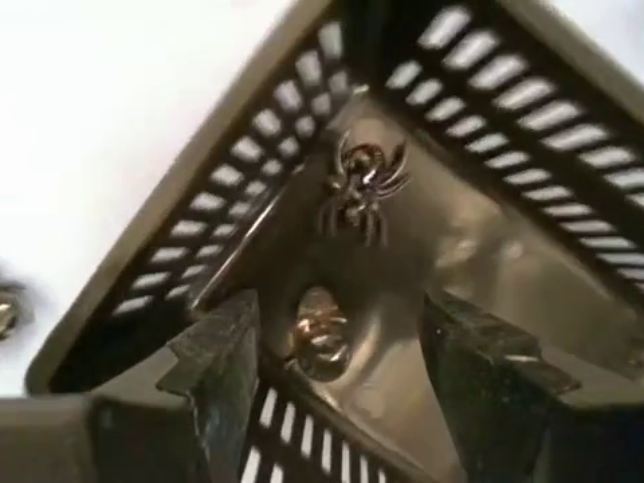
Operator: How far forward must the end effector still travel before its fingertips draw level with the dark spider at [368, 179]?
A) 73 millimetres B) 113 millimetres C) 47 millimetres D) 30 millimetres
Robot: D)
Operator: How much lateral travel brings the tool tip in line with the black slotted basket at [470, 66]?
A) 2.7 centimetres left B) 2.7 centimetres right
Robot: B)
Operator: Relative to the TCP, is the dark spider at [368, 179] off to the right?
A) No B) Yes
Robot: B)
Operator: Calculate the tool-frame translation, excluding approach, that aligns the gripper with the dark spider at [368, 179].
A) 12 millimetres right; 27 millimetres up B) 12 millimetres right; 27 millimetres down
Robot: A)
